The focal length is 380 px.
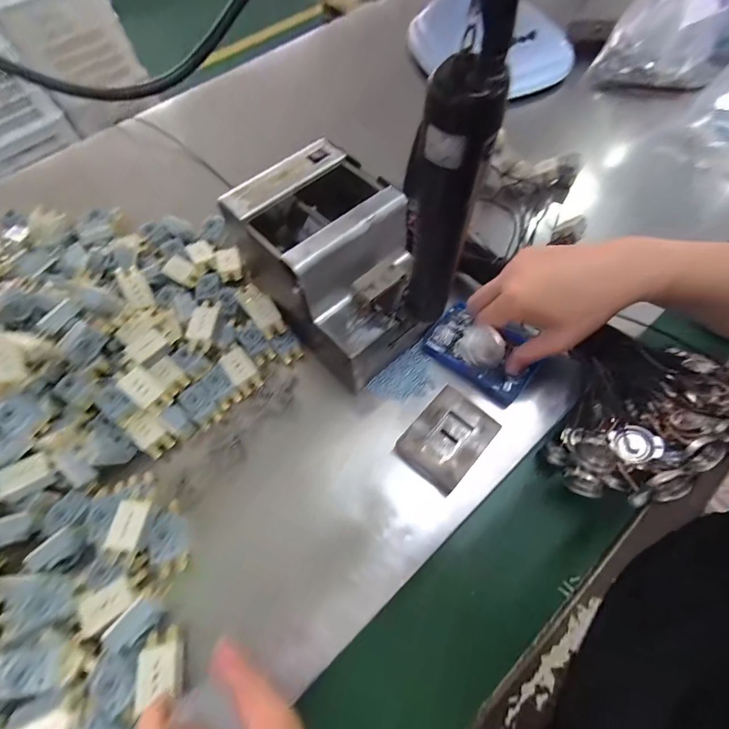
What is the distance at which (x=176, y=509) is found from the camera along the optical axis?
350 mm

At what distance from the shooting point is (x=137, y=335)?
40.3 centimetres

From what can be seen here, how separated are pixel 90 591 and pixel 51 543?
0.191ft

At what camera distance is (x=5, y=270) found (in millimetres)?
432

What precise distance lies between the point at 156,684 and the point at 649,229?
49.04 inches

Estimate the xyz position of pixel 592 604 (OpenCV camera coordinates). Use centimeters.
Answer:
(19.3, 20.3, 31.9)

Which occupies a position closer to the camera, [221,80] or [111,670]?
[111,670]

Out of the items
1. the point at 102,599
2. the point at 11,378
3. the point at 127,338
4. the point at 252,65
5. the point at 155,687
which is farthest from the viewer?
the point at 252,65

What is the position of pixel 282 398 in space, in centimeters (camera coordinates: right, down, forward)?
(-8.5, 3.6, 39.3)

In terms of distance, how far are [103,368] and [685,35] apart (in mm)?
935

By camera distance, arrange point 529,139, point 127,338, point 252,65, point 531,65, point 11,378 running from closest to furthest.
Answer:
1. point 11,378
2. point 127,338
3. point 252,65
4. point 531,65
5. point 529,139

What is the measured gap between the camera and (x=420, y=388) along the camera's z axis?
39.8 cm

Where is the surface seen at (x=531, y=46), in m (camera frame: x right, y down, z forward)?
(0.266, -0.509, 0.603)

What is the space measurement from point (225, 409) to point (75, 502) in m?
0.152

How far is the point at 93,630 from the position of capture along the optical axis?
0.970 ft

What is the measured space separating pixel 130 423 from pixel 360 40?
0.436 meters

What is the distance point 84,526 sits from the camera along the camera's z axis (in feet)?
1.083

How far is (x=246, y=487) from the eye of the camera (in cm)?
42.2

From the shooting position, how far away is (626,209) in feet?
2.904

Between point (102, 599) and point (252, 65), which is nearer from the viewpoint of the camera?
point (102, 599)

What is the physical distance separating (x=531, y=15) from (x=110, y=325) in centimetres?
73.5

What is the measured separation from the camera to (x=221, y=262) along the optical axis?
1.513 feet

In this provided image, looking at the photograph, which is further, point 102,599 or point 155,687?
point 102,599
